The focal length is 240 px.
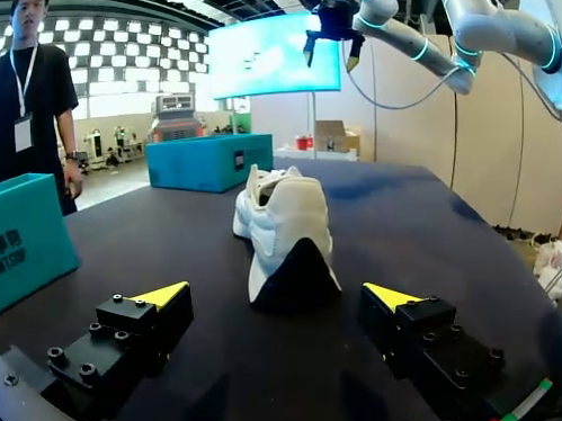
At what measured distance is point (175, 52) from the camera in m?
6.074

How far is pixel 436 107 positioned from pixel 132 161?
7.252 metres

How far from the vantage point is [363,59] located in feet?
6.268

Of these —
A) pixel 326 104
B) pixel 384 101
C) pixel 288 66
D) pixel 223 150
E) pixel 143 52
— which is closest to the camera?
pixel 223 150

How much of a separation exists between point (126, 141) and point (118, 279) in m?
7.334

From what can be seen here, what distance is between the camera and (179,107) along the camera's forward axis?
2.993m

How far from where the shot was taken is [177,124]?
2942mm

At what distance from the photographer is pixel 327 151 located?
1.890m

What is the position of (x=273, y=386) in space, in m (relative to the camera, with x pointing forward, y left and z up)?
(0.137, 0.005, -0.127)

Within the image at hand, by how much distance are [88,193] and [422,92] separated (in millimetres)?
5251

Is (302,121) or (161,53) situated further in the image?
(161,53)

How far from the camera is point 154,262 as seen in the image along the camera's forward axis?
29.0cm

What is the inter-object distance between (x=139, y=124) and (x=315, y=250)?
7.606m

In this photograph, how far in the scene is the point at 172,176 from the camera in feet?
2.150

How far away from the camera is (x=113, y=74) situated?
4.774 metres

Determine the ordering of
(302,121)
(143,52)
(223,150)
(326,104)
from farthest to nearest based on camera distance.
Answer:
(143,52)
(302,121)
(326,104)
(223,150)

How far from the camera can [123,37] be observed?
4.529 m

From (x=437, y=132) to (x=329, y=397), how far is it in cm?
232.5

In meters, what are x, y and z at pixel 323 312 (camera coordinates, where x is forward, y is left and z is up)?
(0.212, -0.041, -0.098)

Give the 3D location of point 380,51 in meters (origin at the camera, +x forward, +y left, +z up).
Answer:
(1.784, -0.975, 1.526)

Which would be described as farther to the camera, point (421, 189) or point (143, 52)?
point (143, 52)

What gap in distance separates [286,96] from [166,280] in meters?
2.700
